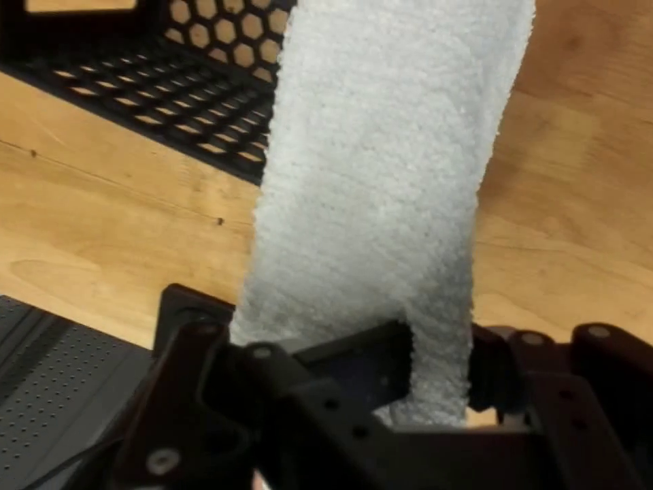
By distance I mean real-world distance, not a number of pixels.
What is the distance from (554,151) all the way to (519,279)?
0.09m

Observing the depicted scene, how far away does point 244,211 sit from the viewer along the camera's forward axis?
0.37m

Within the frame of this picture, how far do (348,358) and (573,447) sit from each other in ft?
0.17

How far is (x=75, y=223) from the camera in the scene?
1.307ft

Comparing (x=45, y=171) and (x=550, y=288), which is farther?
(x=45, y=171)

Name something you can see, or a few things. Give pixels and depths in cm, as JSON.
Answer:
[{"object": "honeycomb-walled box", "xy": [98, 34], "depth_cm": 26.4}, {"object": "cloth", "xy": [377, 169], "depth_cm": 13.3}]

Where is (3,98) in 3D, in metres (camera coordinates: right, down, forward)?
(-0.238, -0.108, 0.361)

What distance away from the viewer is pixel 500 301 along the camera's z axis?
1.190 ft

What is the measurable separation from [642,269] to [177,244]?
0.33 m

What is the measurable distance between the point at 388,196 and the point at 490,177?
0.21 metres

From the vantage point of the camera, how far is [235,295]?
1.323 ft

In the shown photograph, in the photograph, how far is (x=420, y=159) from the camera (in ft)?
0.43

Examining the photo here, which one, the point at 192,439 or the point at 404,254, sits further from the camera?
the point at 404,254

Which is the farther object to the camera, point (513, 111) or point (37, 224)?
point (37, 224)

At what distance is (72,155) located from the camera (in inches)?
14.61

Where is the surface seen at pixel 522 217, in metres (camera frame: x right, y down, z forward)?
(0.129, -0.018, 0.333)

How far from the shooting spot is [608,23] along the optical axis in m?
0.28

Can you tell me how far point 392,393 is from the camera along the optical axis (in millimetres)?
98
